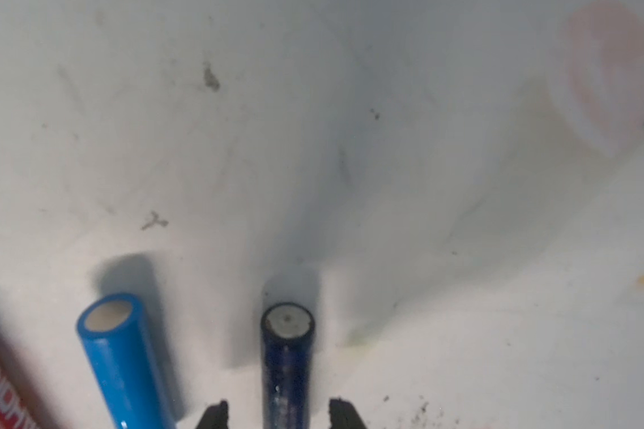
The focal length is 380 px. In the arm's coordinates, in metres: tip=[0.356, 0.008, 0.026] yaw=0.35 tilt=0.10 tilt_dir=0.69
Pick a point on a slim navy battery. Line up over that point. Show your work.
Slim navy battery: pixel (285, 385)
Where the gripper would land: (269, 407)
Error right in the picture ≈ 0.004 m
Error up in the picture ≈ 0.007 m
Picture right, in the arm's axes = (cos(yaw), sin(yaw)) = (cos(0.35), sin(0.35)) = (0.939, 0.343)
Picture up, in the arm's axes = (-sin(yaw), cos(yaw)) = (-0.343, 0.939)
Move = error right · picture right + error up · picture up = 0.004 · (0.939, 0.343) + 0.007 · (-0.343, 0.939) = (0.001, 0.008) m
Target = tip + move = (0.356, 0.008) + (0.001, 0.008) = (0.357, 0.016) m
Distance to move = √(0.001² + 0.008²) = 0.008 m
Lined up before moving (within 0.02 m)? 0.008 < 0.02, so yes
